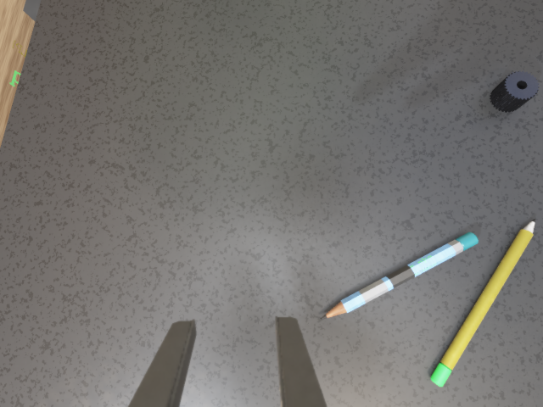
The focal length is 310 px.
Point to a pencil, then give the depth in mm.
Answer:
[404,275], 221 mm

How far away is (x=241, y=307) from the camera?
9.31 inches

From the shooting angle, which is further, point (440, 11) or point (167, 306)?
point (440, 11)

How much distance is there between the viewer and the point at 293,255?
241 mm

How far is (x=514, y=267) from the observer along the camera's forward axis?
0.22m

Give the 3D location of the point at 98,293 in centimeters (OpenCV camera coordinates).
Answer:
(-13.8, 7.2, 25.0)

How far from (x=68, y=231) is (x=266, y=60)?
227 millimetres

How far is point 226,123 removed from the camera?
0.27 meters

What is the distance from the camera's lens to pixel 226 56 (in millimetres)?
284

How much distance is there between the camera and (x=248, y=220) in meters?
0.25

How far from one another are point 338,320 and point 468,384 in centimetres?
9.4

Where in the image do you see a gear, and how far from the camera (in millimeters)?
(514,91), 230 millimeters

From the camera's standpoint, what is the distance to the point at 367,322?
0.739 ft

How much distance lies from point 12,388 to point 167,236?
164mm

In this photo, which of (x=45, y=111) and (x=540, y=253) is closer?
(x=540, y=253)

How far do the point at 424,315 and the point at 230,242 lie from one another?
0.15 m

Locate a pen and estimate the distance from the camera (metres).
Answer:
[483, 305], 0.213 metres

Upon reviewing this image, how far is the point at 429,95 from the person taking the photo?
0.842ft

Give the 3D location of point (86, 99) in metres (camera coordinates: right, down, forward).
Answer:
(-0.172, -0.097, 0.290)

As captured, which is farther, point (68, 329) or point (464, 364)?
point (68, 329)
